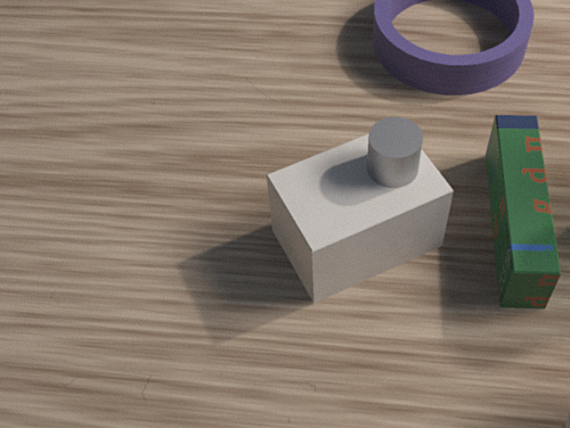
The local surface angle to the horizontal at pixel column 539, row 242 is 0°.
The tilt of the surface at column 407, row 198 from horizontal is 0°.
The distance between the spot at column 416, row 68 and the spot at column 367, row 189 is 4.6 in.
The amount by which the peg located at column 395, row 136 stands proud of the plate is 0.9 in.
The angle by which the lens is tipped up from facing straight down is 35°.
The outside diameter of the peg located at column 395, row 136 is 0.9 in.
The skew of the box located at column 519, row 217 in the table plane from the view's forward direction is 8°.
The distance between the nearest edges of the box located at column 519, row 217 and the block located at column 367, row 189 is 1.0 in.
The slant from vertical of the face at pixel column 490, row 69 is 0°.
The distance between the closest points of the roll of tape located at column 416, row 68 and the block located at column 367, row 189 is 2.6 in.
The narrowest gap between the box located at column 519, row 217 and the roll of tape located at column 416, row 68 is 1.8 in.
